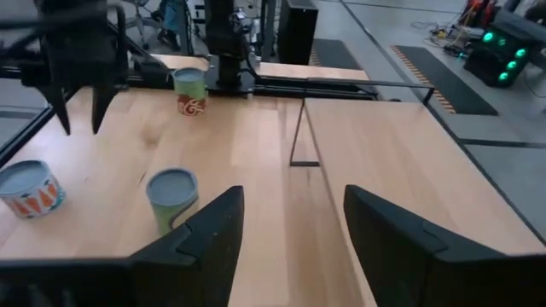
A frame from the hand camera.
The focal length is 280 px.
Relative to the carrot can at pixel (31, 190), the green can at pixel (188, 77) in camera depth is farther.
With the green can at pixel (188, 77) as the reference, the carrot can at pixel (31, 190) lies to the left in the picture.
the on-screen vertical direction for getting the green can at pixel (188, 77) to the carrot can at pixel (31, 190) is down
